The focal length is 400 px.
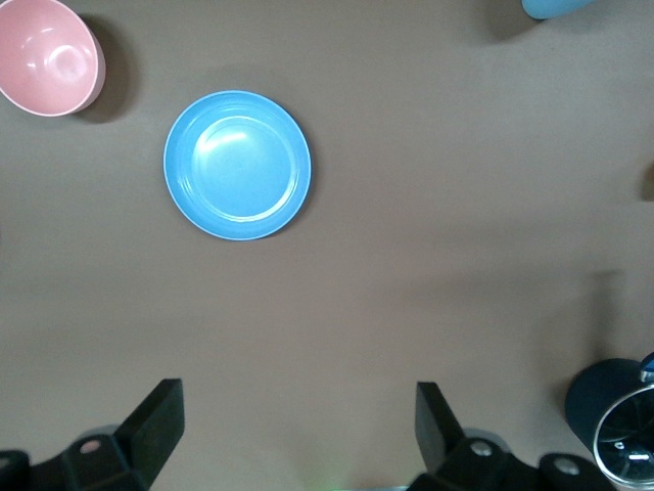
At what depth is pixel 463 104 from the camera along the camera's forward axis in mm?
535

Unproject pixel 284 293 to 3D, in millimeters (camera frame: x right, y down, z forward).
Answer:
(-68, 69, 597)

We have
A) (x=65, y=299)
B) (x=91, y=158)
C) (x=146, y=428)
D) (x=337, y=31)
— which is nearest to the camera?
(x=146, y=428)

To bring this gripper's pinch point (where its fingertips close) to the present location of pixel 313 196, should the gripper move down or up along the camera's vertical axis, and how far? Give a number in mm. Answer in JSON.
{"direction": "up", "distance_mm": 131}

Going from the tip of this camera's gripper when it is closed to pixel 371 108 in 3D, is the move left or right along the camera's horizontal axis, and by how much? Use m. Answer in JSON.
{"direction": "right", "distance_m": 0.068}

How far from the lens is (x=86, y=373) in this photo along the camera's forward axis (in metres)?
0.629

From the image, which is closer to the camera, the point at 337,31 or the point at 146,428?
the point at 146,428

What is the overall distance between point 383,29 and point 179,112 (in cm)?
29.6

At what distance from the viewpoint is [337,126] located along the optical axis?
54.3 cm

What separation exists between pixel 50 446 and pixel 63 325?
0.226 meters

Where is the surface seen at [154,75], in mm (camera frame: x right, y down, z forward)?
(-236, -232, 530)

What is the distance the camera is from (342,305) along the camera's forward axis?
23.64 inches

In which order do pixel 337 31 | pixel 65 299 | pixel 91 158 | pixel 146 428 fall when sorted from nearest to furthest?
pixel 146 428 → pixel 337 31 → pixel 91 158 → pixel 65 299

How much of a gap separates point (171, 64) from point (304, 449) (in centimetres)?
62.1

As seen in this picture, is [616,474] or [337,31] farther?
[616,474]

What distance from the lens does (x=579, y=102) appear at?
0.534 metres

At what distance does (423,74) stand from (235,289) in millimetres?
405

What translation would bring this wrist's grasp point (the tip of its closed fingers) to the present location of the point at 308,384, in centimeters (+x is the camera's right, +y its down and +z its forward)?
(-2.4, 15.9, 46.7)

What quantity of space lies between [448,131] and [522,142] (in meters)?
0.106

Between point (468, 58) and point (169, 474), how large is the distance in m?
0.802

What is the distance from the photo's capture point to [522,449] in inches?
25.91

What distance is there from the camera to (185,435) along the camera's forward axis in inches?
25.71

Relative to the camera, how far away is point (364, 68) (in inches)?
20.71

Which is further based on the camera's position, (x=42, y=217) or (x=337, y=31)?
(x=42, y=217)

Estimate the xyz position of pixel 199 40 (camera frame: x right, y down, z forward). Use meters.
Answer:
(-0.172, -0.274, 0.520)

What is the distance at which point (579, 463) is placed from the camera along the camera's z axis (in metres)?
0.095

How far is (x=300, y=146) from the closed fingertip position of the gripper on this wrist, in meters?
0.421
